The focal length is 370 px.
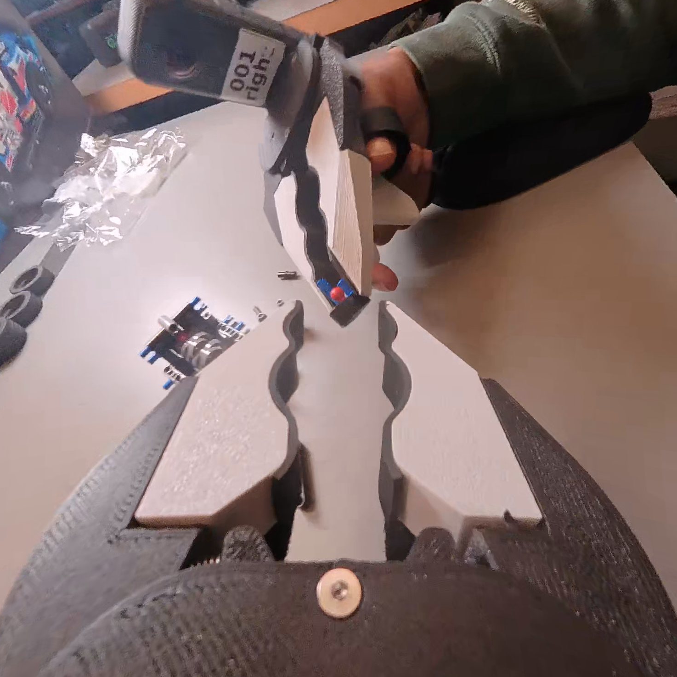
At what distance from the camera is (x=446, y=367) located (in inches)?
3.88

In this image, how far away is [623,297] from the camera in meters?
0.21

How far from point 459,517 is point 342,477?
0.477 feet

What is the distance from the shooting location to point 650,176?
253 mm

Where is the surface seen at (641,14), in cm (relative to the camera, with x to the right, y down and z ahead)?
(20.2, -21.5, 24.6)

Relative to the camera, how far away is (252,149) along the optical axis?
1.511 feet

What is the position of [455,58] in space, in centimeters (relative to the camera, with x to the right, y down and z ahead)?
(7.5, -17.9, 23.8)

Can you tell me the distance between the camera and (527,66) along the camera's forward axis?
248 millimetres

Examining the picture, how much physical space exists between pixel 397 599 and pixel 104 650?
0.04 metres

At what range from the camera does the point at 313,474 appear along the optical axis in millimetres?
206

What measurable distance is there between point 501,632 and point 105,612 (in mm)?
53

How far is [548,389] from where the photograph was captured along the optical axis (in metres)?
0.19

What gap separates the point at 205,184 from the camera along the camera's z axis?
1.458ft

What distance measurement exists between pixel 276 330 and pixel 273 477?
5.3 centimetres

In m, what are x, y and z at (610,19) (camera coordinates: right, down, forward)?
(0.181, -0.212, 0.246)

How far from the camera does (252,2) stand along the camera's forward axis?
0.63 m

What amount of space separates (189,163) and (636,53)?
470mm
